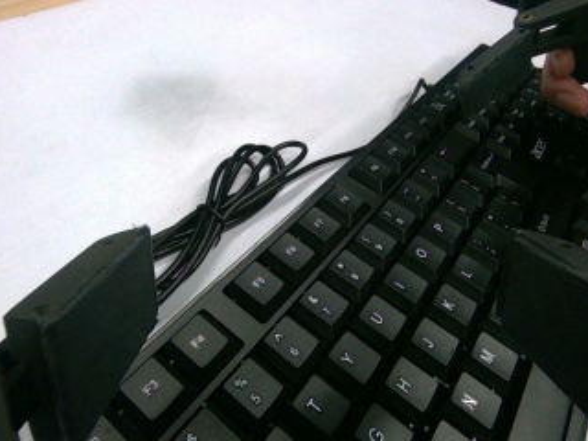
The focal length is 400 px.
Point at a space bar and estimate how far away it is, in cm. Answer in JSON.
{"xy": [544, 405], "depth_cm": 13.1}
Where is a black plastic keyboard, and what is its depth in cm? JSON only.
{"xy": [342, 344], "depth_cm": 13.3}
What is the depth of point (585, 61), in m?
0.193
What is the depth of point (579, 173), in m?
0.221
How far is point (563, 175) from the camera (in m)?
0.218
